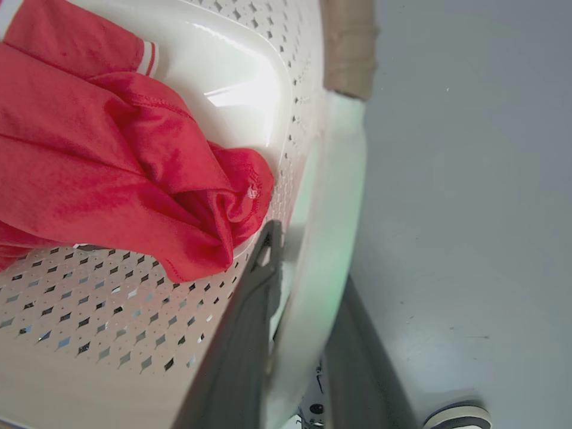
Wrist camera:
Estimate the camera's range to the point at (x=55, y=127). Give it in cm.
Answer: 17.1 centimeters, roughly.
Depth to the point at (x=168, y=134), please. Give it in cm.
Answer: I'd say 20.0 centimeters.
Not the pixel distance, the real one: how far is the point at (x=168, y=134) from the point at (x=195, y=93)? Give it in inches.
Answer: Roughly 1.8 inches in a straight line.
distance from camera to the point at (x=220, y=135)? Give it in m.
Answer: It's 0.231 meters away.
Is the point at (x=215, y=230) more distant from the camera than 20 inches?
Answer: Nope.
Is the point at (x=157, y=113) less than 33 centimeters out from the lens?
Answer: Yep.
